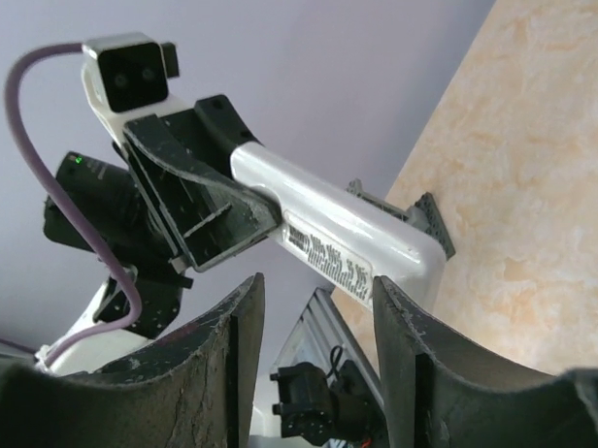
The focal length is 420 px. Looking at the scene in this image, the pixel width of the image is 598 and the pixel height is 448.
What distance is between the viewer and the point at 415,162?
2.351 feet

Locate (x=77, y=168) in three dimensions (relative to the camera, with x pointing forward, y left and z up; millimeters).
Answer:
(319, 162, 41)

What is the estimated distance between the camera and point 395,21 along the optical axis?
698mm

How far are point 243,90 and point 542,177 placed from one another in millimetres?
460

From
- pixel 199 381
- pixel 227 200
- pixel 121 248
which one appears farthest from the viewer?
pixel 121 248

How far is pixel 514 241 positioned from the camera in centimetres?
48.1

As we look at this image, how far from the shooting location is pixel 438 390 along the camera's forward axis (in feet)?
0.210

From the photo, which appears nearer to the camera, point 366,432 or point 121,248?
point 121,248

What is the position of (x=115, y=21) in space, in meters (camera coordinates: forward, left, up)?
(0.611, 0.259, 0.287)

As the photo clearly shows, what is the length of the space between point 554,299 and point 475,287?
0.348 feet

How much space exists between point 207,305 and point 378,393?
37.8cm

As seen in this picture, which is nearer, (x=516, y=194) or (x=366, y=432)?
(x=516, y=194)

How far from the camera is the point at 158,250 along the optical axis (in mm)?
351

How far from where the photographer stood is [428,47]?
2.388 feet

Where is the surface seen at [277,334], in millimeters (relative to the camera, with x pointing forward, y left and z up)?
(891, 45, -233)

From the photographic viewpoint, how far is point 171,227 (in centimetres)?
26.2

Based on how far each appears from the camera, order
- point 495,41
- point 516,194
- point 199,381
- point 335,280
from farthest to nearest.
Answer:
point 495,41 > point 516,194 > point 335,280 > point 199,381

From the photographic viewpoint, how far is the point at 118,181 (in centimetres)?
32.8

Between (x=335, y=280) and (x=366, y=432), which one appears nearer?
(x=335, y=280)

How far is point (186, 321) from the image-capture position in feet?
2.711

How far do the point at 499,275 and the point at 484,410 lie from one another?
1.613 ft

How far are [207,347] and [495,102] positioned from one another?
626 mm

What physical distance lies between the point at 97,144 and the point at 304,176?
0.569 metres
